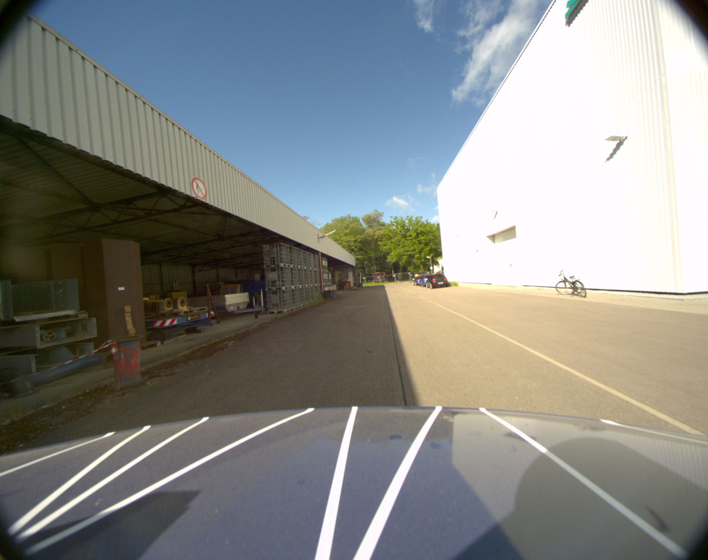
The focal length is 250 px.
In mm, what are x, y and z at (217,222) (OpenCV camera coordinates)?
(-7640, -3286, 13720)

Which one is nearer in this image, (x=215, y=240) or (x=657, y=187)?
(x=657, y=187)

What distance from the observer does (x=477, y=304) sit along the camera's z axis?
1196 cm

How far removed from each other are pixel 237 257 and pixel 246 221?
17.5 meters

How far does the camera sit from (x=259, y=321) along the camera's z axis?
10779 millimetres

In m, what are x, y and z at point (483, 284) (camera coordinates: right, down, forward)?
(12.03, 0.17, 23.28)

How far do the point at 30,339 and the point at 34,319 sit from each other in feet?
3.79

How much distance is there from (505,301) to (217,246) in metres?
19.9

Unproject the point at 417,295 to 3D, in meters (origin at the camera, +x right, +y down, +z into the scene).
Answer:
(5.04, 1.06, 20.12)

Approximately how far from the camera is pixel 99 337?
17.7 feet

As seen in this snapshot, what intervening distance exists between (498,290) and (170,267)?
89.9ft

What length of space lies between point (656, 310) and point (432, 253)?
1814 inches

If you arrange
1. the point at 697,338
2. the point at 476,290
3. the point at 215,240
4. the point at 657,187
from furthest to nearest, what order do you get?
the point at 476,290 > the point at 215,240 > the point at 657,187 > the point at 697,338

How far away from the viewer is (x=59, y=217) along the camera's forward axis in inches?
376

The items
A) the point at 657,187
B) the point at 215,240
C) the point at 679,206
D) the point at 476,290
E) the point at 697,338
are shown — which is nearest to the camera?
the point at 697,338

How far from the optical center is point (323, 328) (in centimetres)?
867

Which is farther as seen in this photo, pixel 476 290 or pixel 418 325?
pixel 476 290

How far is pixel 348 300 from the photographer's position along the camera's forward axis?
1860cm

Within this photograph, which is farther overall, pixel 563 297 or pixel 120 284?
pixel 563 297

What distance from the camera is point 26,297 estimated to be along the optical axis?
492 centimetres

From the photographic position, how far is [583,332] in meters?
5.84

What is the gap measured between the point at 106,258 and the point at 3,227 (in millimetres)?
9798

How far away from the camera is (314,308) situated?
1522 centimetres
